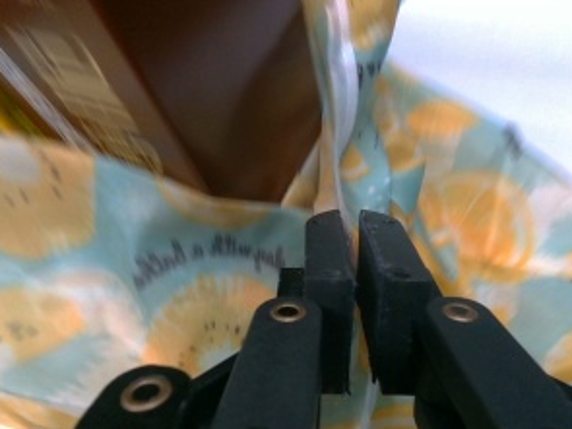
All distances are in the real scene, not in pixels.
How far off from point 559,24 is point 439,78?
8.5 cm

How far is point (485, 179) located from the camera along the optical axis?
0.558ft

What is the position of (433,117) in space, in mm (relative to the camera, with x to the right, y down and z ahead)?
(69, -45, 192)

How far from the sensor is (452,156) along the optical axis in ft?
0.591

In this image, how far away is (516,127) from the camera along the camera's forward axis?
0.191 meters

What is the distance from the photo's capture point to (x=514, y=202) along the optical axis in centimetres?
16.2

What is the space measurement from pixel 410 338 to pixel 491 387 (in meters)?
0.022

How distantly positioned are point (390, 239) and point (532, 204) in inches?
4.16

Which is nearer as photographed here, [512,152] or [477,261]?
[477,261]

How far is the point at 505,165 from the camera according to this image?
172mm

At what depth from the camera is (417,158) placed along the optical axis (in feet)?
0.584

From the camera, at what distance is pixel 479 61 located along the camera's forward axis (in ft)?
0.746

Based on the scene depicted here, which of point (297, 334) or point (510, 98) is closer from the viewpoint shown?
point (297, 334)

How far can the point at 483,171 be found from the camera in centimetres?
17.2

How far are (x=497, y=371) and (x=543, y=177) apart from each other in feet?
0.464

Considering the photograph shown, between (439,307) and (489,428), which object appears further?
(439,307)

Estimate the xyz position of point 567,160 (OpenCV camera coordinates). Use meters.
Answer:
(0.122, -0.024, 0.175)

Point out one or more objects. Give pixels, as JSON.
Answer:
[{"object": "brown carton", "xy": [196, 86]}]
